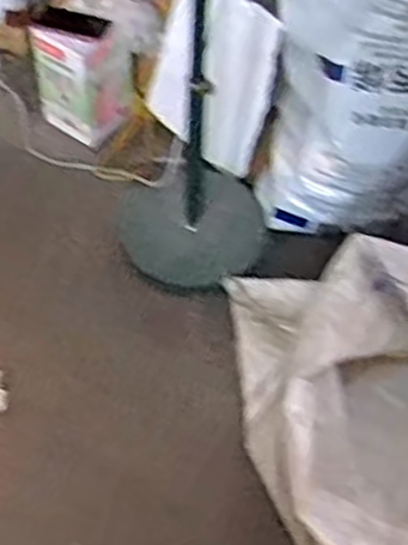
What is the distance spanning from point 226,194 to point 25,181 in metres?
0.463

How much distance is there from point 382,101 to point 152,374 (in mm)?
666

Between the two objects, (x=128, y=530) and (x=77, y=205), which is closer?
(x=128, y=530)

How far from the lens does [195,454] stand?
5.054 ft

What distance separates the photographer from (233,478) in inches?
59.76

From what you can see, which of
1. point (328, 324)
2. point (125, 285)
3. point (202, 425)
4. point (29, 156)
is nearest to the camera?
point (328, 324)

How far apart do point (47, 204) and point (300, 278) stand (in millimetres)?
578

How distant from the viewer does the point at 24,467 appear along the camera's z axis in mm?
1533

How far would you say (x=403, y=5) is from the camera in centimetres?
137.4

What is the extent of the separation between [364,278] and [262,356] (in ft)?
0.968

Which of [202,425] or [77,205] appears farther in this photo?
[77,205]

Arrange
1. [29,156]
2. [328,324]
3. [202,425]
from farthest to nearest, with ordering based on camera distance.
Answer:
[29,156] > [202,425] > [328,324]

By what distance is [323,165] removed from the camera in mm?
1618

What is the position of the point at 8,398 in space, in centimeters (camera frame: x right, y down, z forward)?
(-36.8, 23.6, 159.8)

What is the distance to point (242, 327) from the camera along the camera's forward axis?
1.671 m

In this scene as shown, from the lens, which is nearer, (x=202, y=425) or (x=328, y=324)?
(x=328, y=324)

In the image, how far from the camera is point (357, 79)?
4.890 ft

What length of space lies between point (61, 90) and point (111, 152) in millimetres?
180

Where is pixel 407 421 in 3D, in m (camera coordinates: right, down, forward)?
(0.365, 0.264, 1.549)

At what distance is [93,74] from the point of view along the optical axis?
1.796m

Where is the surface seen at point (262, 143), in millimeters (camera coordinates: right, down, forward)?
(129, -286, 1839)

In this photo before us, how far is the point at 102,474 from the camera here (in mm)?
1533

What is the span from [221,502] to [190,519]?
0.199 feet
